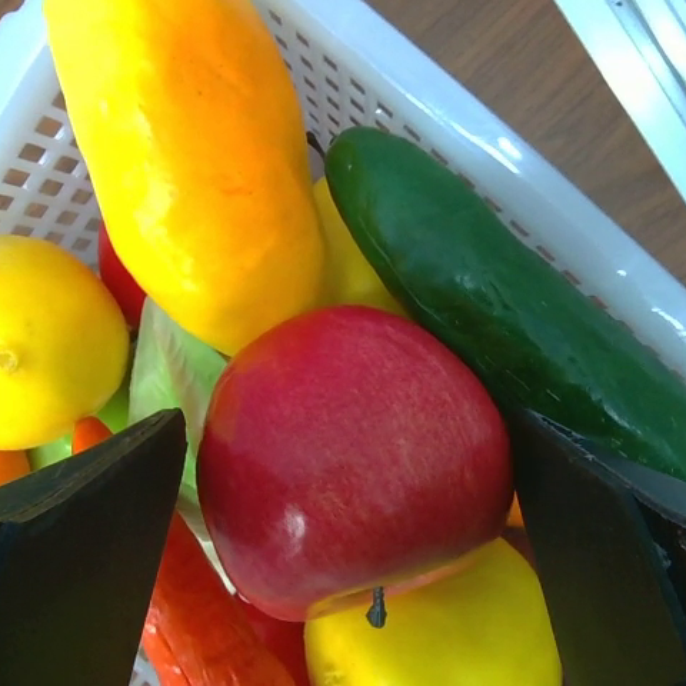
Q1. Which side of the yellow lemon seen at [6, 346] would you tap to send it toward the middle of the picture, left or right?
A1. left

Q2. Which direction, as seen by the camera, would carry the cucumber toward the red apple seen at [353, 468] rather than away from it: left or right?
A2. left

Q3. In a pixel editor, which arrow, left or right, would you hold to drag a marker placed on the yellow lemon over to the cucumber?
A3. right

